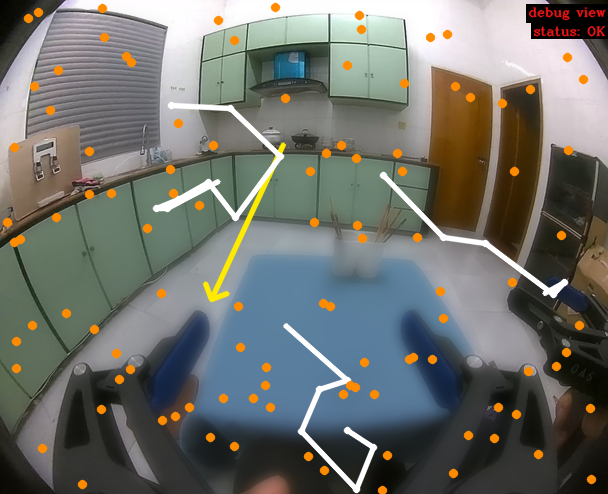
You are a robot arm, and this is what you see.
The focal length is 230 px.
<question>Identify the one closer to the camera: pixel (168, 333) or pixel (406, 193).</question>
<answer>pixel (168, 333)</answer>
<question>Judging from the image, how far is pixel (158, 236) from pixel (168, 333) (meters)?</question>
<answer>roughly 0.74 metres</answer>
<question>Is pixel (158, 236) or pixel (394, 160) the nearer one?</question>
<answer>pixel (158, 236)</answer>
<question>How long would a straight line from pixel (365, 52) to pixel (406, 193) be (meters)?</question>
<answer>roughly 1.52 metres</answer>
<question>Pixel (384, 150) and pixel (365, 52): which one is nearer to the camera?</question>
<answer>pixel (365, 52)</answer>
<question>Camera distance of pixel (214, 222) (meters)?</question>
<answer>roughly 2.18 metres</answer>
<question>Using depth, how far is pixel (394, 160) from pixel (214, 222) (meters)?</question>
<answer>roughly 1.85 metres</answer>
